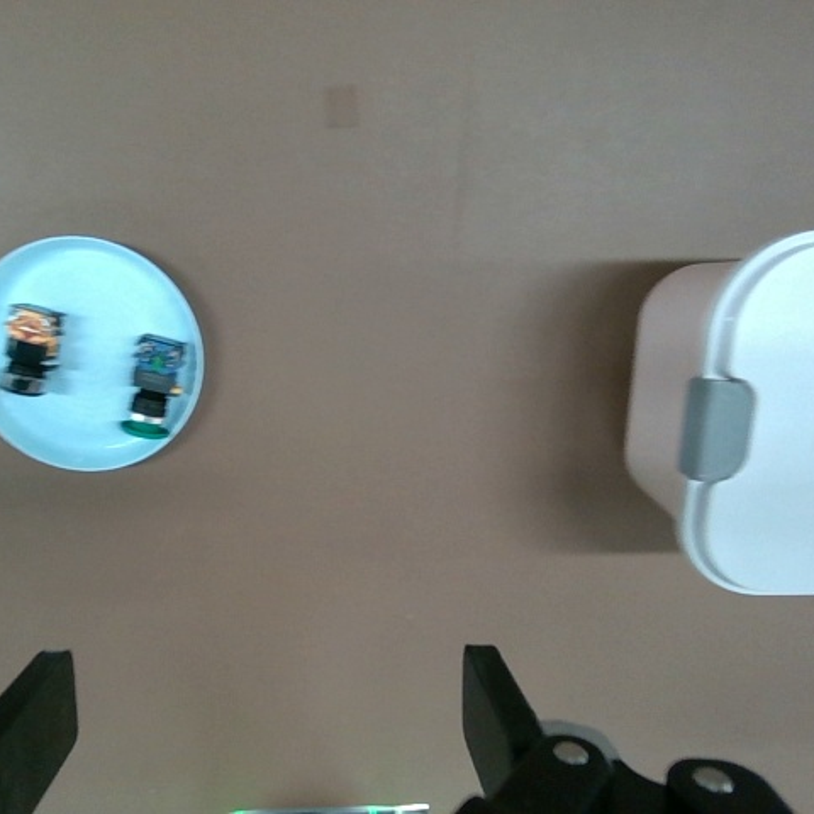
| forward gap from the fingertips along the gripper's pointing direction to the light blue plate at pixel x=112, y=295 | 14 inches. |
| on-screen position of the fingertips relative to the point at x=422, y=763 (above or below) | Above. |
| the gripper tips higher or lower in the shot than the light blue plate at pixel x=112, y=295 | Lower. |
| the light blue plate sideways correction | 6 inches to the left. |
